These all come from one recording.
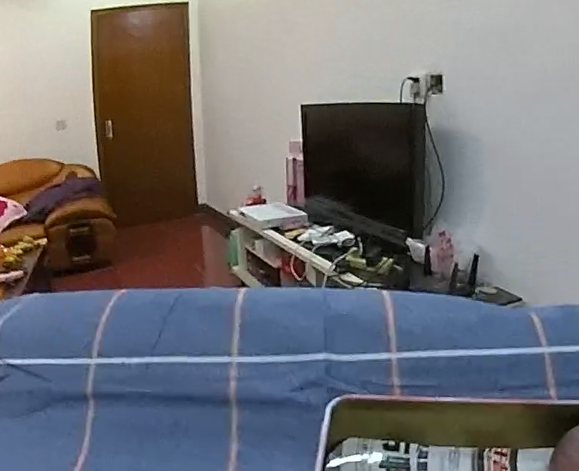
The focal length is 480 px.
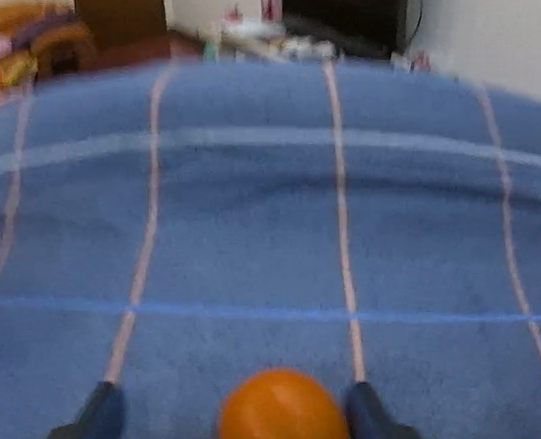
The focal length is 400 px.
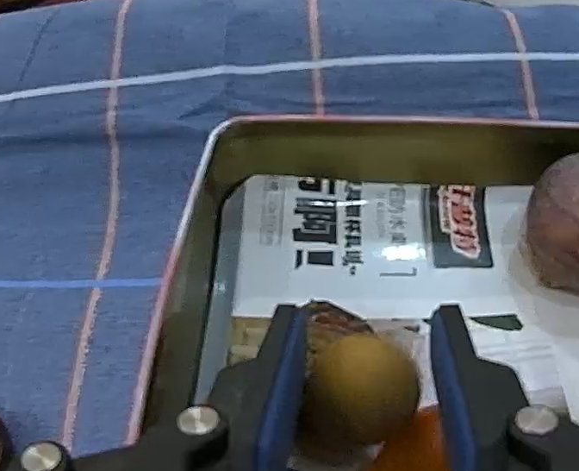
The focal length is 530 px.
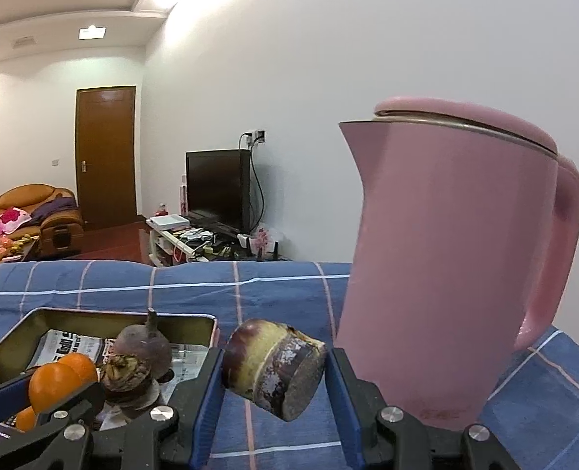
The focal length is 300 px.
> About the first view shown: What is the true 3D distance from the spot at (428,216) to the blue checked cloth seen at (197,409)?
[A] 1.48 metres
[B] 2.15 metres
A
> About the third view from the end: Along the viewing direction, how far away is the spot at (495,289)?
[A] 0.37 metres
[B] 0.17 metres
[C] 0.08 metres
B
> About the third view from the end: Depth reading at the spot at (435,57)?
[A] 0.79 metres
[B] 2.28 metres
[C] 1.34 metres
C
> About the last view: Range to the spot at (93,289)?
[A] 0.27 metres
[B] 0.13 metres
A
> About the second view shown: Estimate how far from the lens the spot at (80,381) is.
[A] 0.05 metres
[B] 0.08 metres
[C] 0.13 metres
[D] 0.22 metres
C
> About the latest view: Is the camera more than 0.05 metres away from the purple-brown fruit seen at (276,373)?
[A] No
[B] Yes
B
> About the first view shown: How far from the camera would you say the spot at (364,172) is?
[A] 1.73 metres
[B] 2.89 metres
A
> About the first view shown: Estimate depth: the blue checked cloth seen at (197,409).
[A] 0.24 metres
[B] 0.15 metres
A
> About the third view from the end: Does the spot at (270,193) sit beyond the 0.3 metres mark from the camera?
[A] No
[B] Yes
A
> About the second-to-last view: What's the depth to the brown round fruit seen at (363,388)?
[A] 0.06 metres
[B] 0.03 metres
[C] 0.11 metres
C
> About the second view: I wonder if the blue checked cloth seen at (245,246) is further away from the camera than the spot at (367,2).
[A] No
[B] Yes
A
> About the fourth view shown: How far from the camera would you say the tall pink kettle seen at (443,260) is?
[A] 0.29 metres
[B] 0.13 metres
B
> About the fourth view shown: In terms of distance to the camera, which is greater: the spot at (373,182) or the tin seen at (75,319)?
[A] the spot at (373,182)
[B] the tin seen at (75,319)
B
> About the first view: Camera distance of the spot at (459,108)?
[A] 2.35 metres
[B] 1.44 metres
B
